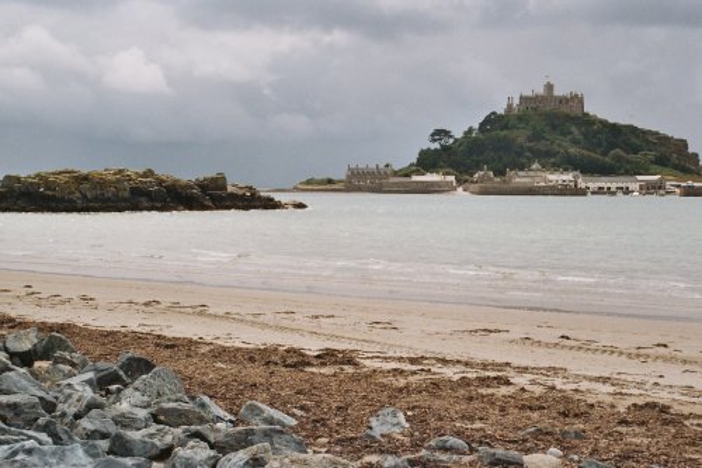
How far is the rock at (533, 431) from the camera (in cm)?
739.5
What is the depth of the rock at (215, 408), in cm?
744.7
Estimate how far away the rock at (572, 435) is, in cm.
734.4
